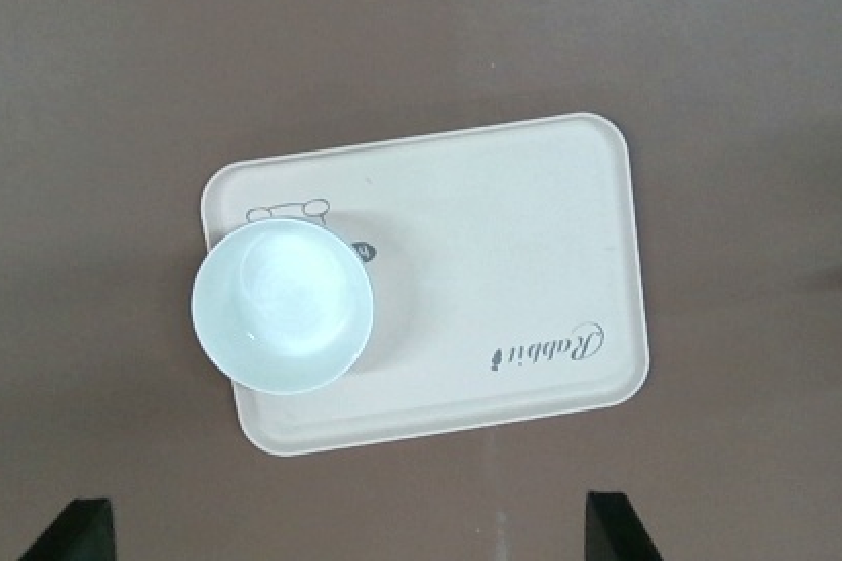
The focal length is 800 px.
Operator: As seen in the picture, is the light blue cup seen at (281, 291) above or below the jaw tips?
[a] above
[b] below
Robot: a
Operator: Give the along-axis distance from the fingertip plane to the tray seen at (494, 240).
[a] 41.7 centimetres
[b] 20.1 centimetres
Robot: a
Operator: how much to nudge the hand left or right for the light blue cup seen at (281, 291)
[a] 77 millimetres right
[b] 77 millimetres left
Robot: b
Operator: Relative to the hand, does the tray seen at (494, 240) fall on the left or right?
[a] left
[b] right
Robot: b
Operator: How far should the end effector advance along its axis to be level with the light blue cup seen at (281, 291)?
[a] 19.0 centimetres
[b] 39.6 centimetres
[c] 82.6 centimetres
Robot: b
